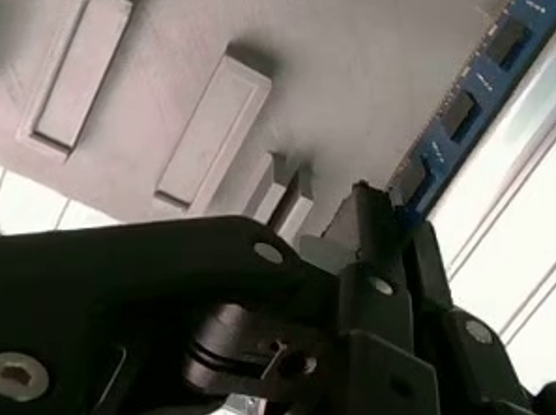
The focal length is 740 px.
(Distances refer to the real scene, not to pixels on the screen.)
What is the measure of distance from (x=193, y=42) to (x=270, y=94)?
0.029m

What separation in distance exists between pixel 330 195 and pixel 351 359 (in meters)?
0.174

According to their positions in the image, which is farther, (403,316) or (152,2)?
(152,2)

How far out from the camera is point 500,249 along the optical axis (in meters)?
0.282

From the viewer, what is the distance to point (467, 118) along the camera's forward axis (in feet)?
0.526

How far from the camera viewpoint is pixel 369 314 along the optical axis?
0.112m

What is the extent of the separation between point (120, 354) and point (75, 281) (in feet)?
0.044

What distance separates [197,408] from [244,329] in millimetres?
14

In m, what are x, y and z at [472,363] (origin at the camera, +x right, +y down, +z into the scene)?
(0.031, 0.025, 0.116)

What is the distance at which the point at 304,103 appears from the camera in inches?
9.98

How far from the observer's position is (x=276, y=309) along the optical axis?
0.365 feet

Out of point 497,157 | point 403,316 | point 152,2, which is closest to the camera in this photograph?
point 403,316

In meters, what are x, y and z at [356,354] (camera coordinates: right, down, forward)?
(0.010, 0.019, 0.097)

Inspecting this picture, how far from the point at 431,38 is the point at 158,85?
9.0cm

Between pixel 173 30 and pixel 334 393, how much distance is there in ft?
0.573

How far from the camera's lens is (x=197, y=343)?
0.361 feet

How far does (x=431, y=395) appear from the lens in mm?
95

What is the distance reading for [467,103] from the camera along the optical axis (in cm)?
16.3

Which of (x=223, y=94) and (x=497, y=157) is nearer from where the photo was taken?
(x=223, y=94)

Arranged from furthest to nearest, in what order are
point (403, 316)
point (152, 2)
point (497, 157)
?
1. point (497, 157)
2. point (152, 2)
3. point (403, 316)

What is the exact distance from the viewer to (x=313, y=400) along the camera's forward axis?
10.8cm

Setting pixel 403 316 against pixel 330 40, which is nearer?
pixel 403 316

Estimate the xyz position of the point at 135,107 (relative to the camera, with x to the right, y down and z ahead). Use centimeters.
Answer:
(-4.7, -3.2, 25.4)
